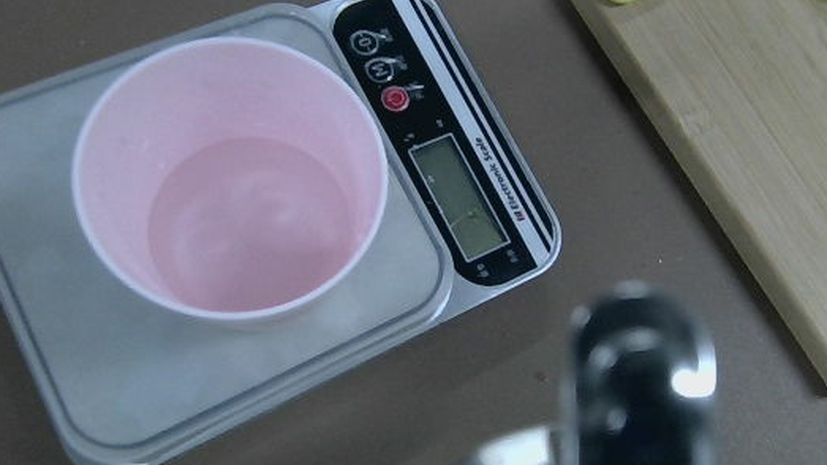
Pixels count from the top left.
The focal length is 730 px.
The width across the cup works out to 3.0 inches.
